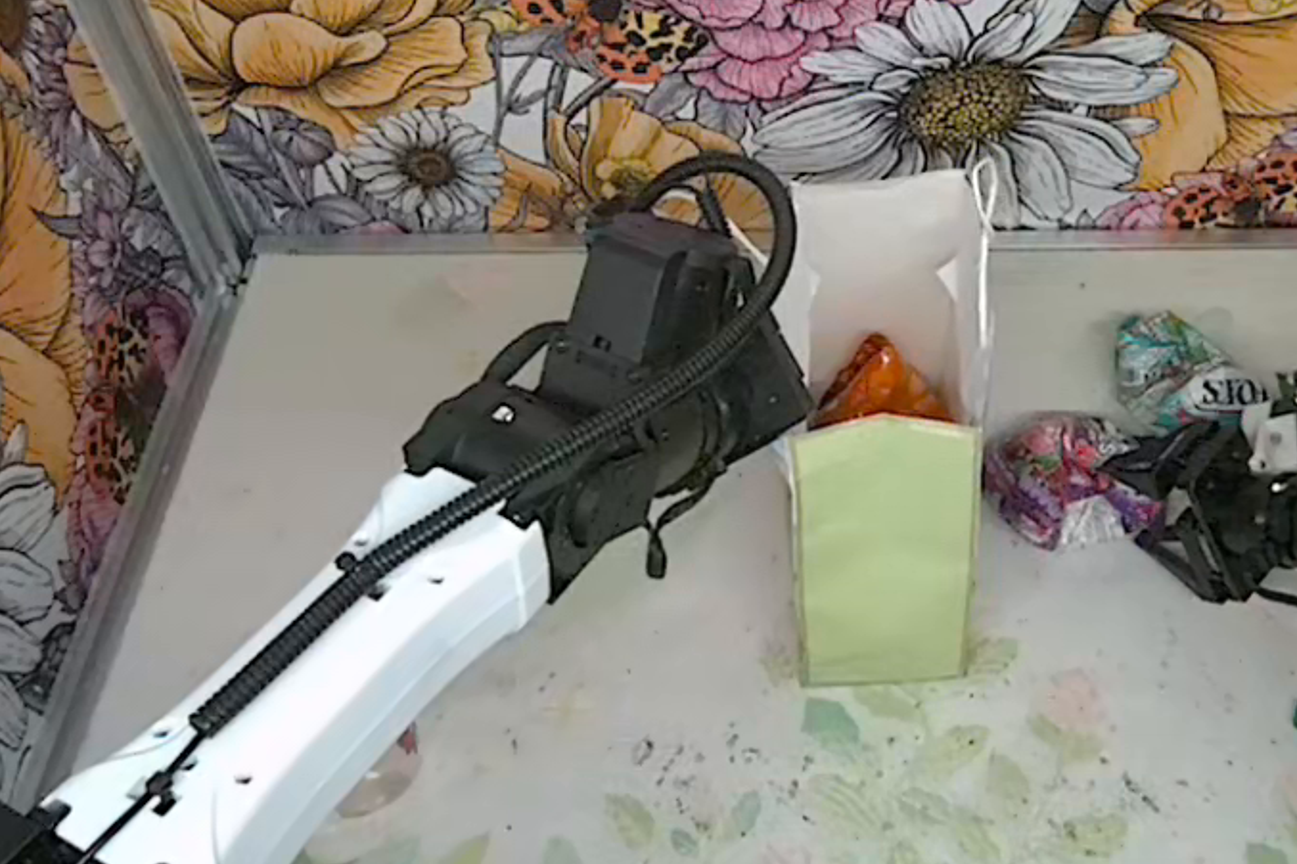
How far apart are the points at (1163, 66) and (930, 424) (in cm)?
49.5
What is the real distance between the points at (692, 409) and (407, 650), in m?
0.199
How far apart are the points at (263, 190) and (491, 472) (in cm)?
80.6
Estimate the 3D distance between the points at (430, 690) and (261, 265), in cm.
82.9
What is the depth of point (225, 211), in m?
1.233
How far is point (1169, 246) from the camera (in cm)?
128.7
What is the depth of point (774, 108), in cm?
116.8
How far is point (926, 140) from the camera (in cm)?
120.3
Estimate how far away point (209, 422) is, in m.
1.137
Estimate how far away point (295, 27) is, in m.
1.110
